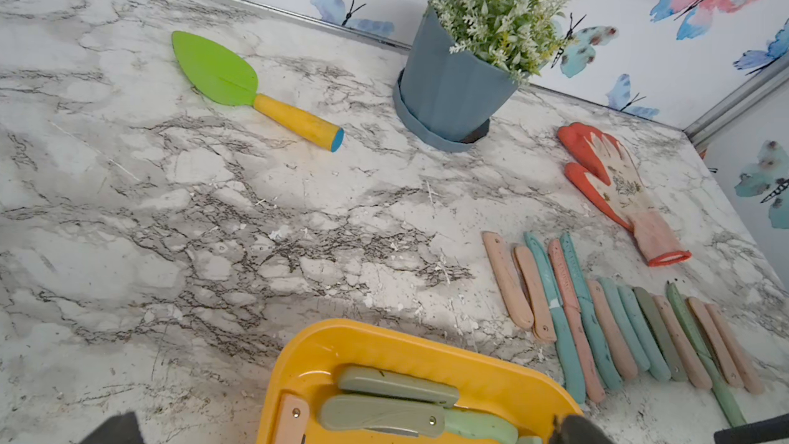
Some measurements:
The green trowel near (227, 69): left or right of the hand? left
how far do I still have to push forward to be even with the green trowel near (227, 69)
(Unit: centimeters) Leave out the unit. 39.5
